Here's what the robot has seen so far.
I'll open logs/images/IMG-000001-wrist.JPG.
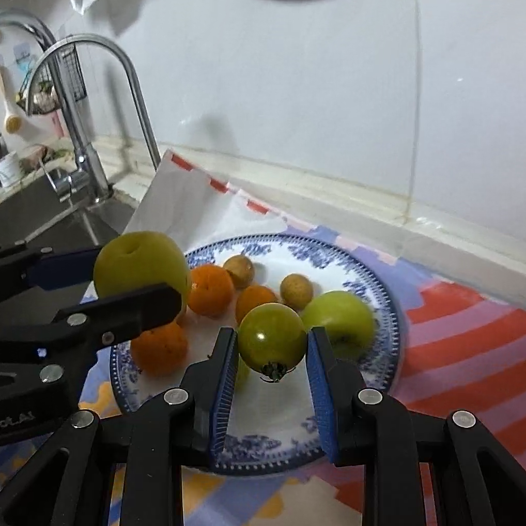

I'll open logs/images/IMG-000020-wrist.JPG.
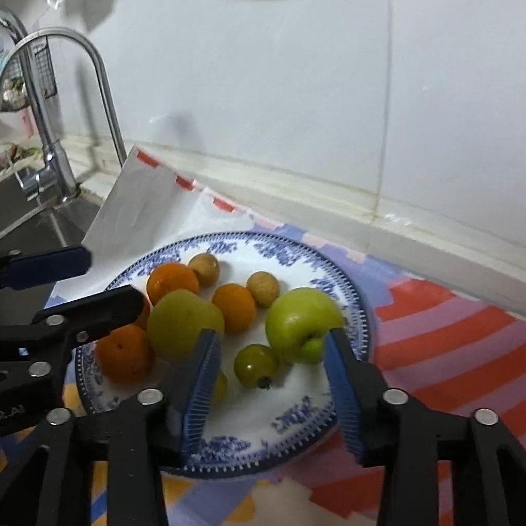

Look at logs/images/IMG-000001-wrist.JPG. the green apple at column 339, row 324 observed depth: 0.184 metres
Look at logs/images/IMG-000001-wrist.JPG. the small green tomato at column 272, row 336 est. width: 0.027 metres
